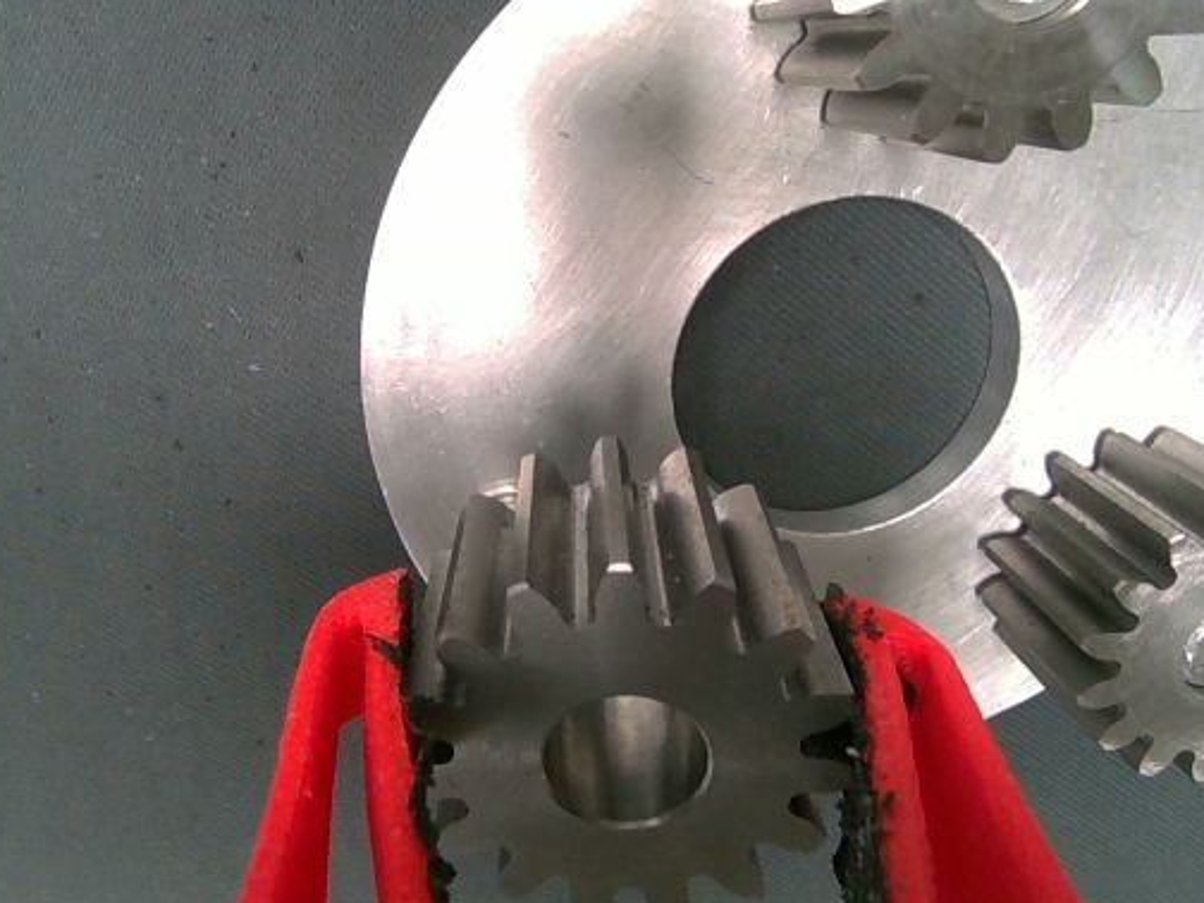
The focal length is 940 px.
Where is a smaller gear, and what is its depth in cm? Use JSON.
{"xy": [1128, 593], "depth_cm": 11.9}
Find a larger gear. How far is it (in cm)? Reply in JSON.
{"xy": [629, 670], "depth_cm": 7.9}
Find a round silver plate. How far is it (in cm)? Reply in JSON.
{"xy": [612, 139], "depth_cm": 12.4}
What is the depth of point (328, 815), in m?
0.072
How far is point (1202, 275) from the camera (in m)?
0.134
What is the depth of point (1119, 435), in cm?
13.8
